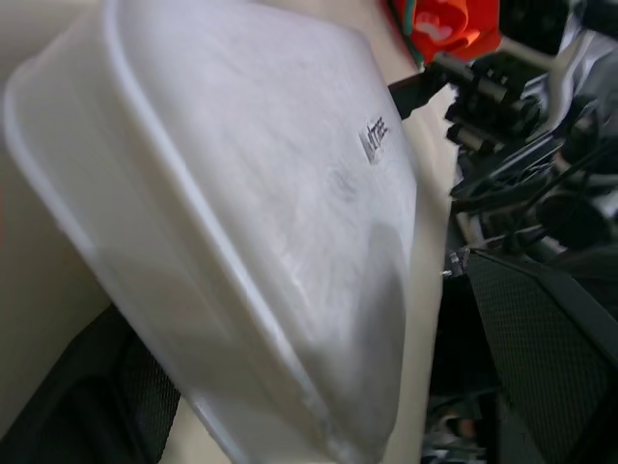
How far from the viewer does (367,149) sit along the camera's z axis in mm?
116

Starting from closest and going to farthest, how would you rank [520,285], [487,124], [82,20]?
[82,20]
[520,285]
[487,124]

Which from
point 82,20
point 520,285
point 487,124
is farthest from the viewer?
point 487,124

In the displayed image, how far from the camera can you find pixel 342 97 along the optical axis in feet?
0.369

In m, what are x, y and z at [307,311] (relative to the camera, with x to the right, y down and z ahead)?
(0.000, 0.013, 0.061)

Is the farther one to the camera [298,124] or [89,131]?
[298,124]

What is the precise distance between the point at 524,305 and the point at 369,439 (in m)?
0.040

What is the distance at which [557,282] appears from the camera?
0.072 meters

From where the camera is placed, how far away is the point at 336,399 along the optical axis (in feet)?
0.206

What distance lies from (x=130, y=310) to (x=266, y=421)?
0.030 metres

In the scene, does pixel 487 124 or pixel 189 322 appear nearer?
pixel 189 322

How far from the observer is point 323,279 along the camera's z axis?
6.7cm

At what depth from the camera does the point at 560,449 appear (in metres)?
0.064

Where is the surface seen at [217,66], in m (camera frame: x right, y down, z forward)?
(-0.015, -0.029, 0.064)

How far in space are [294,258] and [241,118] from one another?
0.083ft

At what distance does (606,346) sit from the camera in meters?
0.058

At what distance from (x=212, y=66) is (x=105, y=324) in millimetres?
49

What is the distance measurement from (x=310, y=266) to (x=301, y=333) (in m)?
0.012

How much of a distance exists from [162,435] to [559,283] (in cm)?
8.0

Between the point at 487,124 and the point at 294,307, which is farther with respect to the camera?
the point at 487,124

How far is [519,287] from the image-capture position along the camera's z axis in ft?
0.253

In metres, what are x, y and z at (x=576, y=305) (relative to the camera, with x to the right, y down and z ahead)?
(0.047, 0.013, 0.065)

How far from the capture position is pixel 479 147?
0.228 meters
